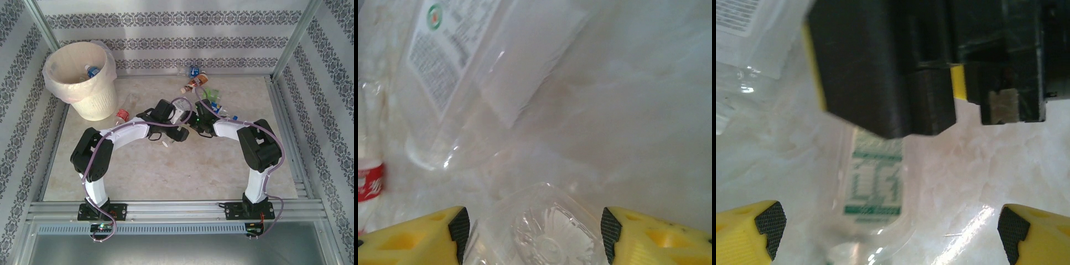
(1) What lateral correction lines the TCP up with the green-labelled bottle at (873, 193)? Reply in plain English.
Solution: 0.5 in to the left to line up with the green-labelled bottle at (873, 193).
(2) Would a 1 in advance of the TCP along its approach vector fall short of the green-labelled bottle at (873, 193)?
Solution: Yes.
